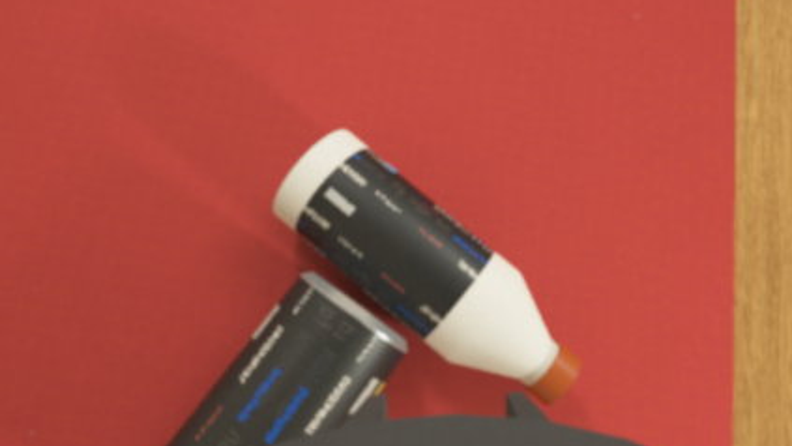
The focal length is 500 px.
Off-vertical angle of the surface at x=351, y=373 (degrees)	59
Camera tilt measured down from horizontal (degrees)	78
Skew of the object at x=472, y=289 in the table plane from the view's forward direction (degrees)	54
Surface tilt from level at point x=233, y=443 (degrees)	11
